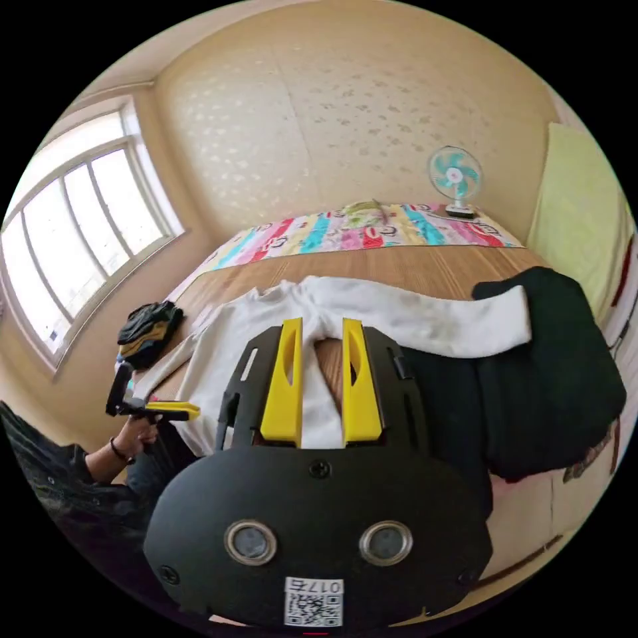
1. I need to know if pixel column 272, row 191 is closer than 800 mm to the camera. (yes/no)
No
2. Not the pixel distance, the real one: how far is pixel column 332, row 214 from pixel column 345, row 177? [mm]
Approx. 316 mm
3. Pixel column 226, row 336 — depth? [mm]
Approx. 540 mm
4. If I drew a straight line from pixel column 272, row 191 to pixel column 269, row 225, how long would it be? [mm]
Approx. 301 mm
5. For this photo, is pixel column 269, row 225 or pixel column 334, row 484 closer to the camera?
Pixel column 334, row 484
